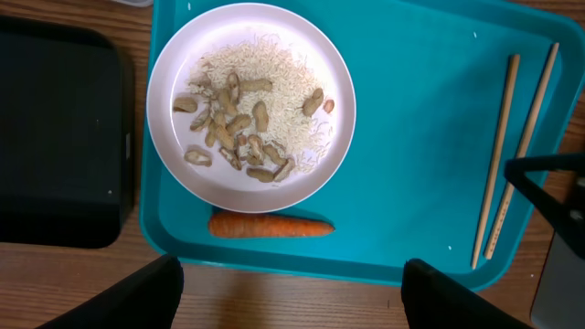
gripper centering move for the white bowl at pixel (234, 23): Left by 51 millimetres, then up by 70 millimetres
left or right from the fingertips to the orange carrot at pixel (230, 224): Left
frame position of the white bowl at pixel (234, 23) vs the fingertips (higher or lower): Higher
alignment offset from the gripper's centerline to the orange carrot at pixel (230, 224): Left by 60 millimetres, then down by 105 millimetres
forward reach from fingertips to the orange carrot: 162 millimetres
